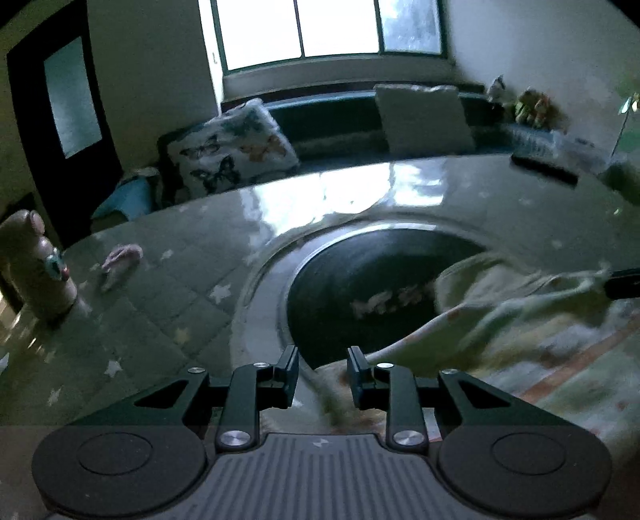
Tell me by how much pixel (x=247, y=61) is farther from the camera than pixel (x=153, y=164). Approximately 0.47 meters.
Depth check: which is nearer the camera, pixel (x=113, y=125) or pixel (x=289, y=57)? Pixel (x=113, y=125).
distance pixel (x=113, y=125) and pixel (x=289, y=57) Approximately 1.55 meters.
